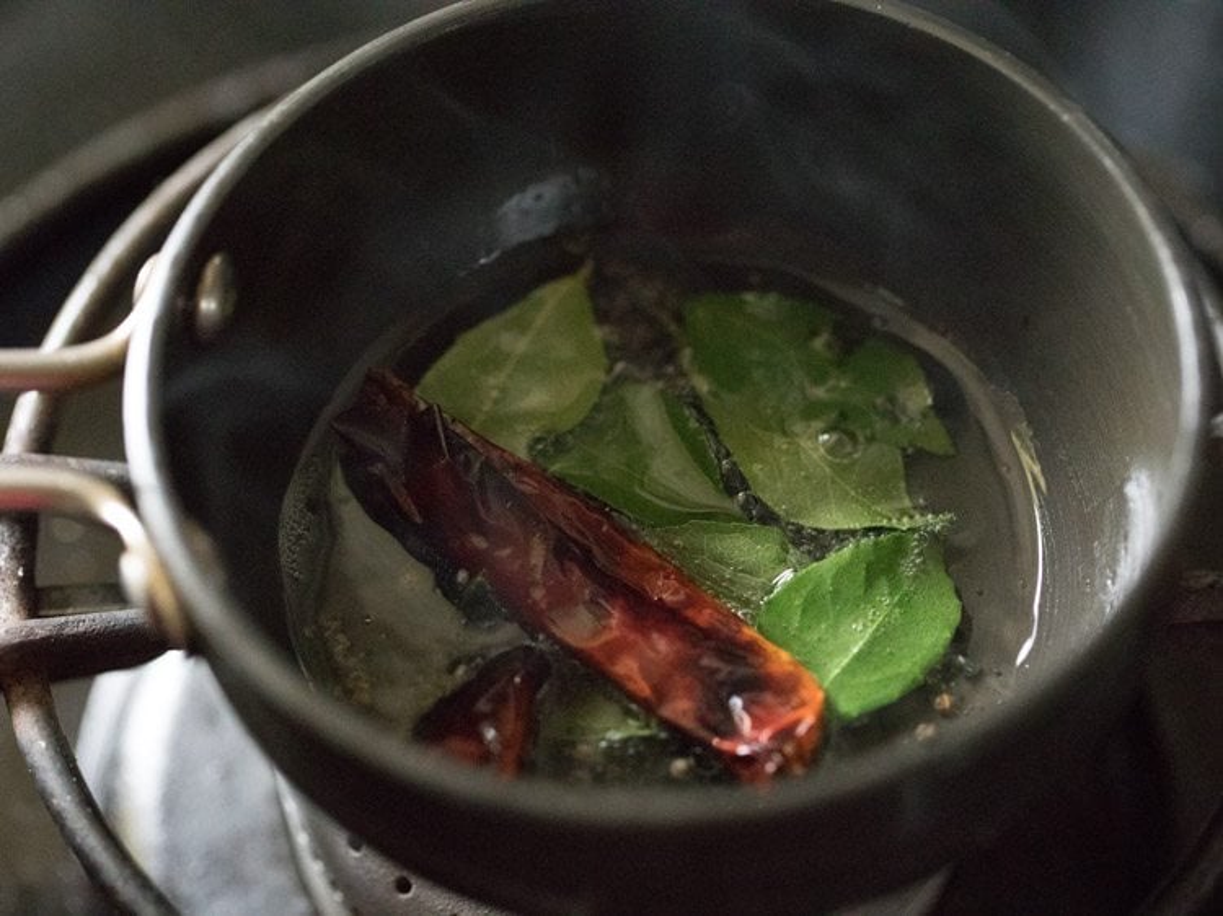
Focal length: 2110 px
does the broken red chili @ (578, 582) sit further than 40 centimeters away from the lens
Answer yes or no.
No
What margin of depth does the spot at pixel (682, 232) have over the spot at pixel (649, 616)?
4.1 centimeters
Tell me the distance between the camera and the curry leaf @ (811, 409).
20.4 centimeters
